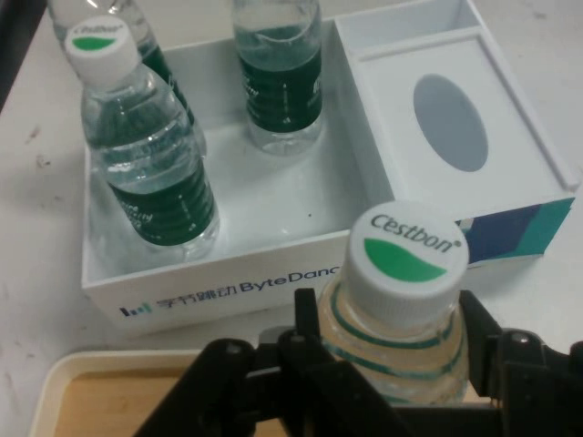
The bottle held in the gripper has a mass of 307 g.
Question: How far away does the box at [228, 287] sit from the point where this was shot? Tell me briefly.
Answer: About 353 mm from the camera.

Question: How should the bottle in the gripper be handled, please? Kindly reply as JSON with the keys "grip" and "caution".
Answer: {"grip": "hold it steadily around the body, below the cap", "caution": "avoid squeezing hard, as the plastic may deform"}

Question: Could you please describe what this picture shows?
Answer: A dark gripper holds a bottle with a white cap in front of a white divided box with more bottles standing in it, beside part of a tan tray with a pale rim.

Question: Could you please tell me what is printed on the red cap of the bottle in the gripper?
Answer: The cap is white; it reads "C'estbon".

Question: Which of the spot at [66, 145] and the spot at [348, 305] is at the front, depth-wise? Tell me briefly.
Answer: The spot at [348, 305] is nearer.

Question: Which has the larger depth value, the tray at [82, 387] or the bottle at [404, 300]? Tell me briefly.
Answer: Looks like the tray.

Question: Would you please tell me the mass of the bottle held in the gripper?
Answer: The bottle held in the gripper has a mass of 307 g.

